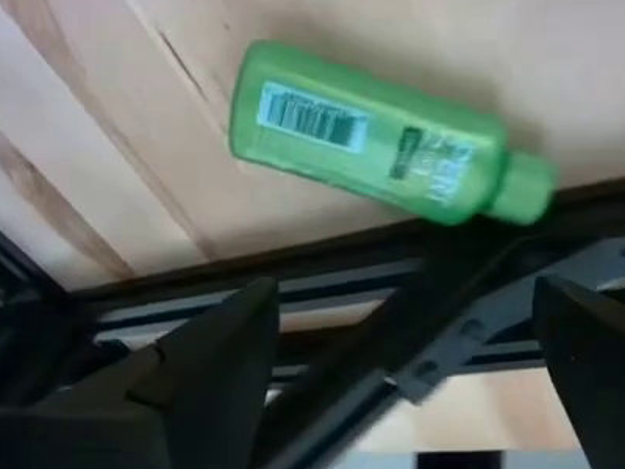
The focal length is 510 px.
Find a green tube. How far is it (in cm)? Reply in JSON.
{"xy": [380, 135], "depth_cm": 14.9}
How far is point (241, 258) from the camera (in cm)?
22.9
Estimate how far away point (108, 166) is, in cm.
20.8
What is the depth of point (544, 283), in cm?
10.3
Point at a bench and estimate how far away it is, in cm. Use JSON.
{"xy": [622, 33], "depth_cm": 14.1}
